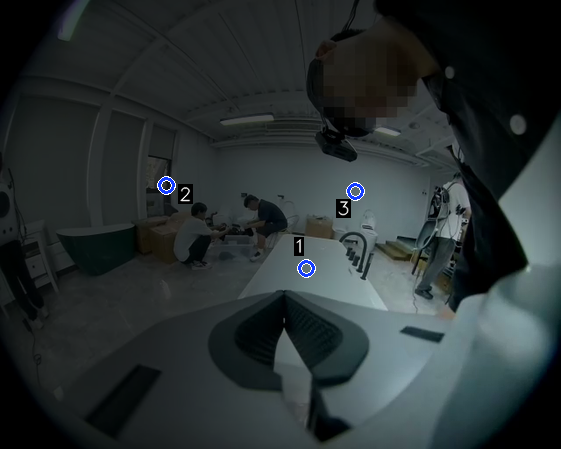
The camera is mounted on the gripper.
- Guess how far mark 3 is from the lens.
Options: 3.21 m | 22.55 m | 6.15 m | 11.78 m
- 3.21 m
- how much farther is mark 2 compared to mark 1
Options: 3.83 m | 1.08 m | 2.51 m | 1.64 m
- 1.64 m
